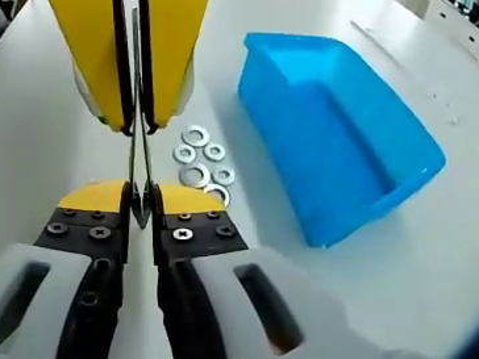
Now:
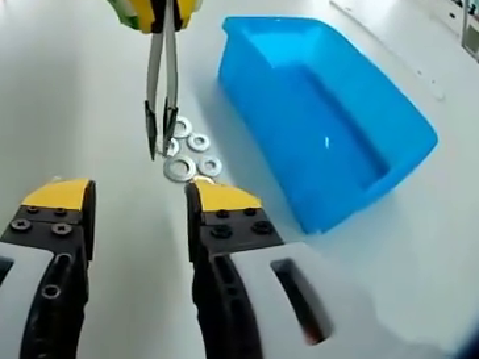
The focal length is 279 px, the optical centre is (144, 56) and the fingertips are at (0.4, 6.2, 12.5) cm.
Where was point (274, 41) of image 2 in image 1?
[293, 58]
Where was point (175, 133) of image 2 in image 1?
[191, 141]
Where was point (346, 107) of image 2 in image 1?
[360, 126]
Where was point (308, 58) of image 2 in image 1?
[326, 77]
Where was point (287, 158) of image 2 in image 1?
[298, 172]
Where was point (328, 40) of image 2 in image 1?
[346, 60]
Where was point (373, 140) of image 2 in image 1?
[383, 158]
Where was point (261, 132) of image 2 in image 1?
[275, 145]
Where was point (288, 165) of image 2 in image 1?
[299, 178]
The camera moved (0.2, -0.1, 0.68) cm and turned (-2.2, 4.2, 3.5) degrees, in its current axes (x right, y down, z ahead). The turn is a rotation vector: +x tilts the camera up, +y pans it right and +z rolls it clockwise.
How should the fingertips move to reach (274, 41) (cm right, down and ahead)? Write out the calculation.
In image 1: (293, 58)
Lens distortion: too large to triangulate
Estimated depth ≈ 22.4 cm
Right of the camera ≈ 11.3 cm
Down from the camera ≈ -1.4 cm
From the fingertips = (right, down, depth) - fingertips = (11.3, -1.4, 22.4) - (0.4, 6.2, 12.5) = (10.9, -7.6, 9.9) cm
Would the fingertips close on that exact spot? no
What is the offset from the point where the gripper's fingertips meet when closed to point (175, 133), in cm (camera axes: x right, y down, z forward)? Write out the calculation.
In image 1: (191, 141)
Lens distortion: small
Corrected for the turn = (191, 141) rotated by (2.2, -4.2, -3.5) degrees = (174, 126)
Disparity in y = 126 - 133 = -7 px, too small to triangulate
Estimated depth ≈ 17.8 cm
Right of the camera ≈ 2.1 cm
Down from the camera ≈ 5.0 cm
From the fingertips = (right, down, depth) - fingertips = (2.1, 5.0, 17.8) - (0.4, 6.2, 12.5) = (1.7, -1.2, 5.3) cm
Would the fingertips close on that exact spot? no
